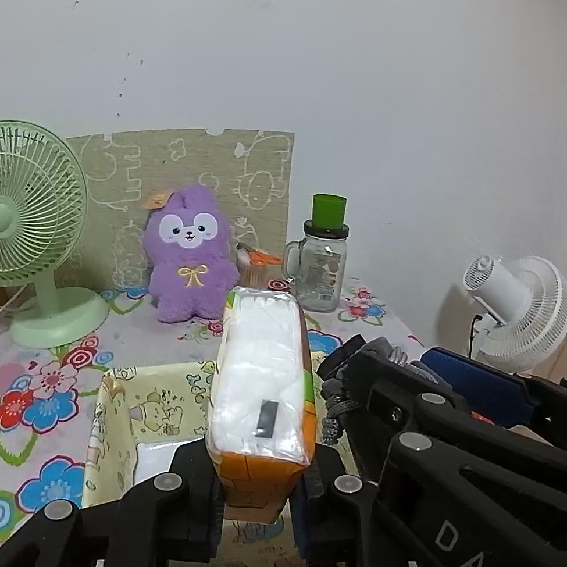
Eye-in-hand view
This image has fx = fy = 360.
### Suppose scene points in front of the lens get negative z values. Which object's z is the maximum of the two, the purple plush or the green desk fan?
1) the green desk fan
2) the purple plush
1

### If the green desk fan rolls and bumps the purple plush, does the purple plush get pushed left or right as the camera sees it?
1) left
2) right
2

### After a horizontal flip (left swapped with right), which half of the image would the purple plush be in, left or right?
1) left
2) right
2

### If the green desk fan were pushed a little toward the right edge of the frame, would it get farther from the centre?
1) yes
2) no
2

